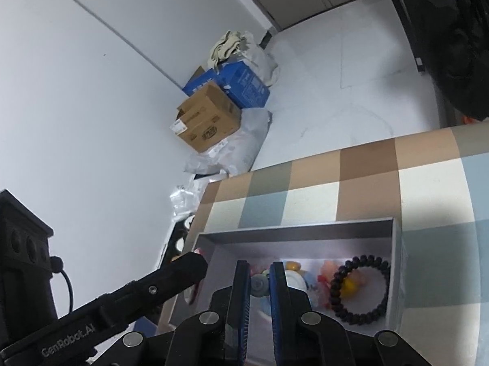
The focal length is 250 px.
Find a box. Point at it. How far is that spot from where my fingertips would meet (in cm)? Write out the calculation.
Where the fingertips would meet: pixel (262, 272), depth ≈ 12.9 cm
Box: pixel (207, 115), depth ≈ 103.9 cm
Forward = object depth - fingertip depth = 103.9 - 12.9 = 91.0 cm
Right of the fingertips ≈ -23.6 cm
Down from the fingertips ≈ -42.7 cm
Straight-line distance = sqrt(forward^2 + right^2 + down^2) = sqrt(91.0^2 + (-23.6)^2 + (-42.7)^2) = 103.3 cm
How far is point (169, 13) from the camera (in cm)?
116.0
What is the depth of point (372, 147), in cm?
23.9
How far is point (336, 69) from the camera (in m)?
1.117
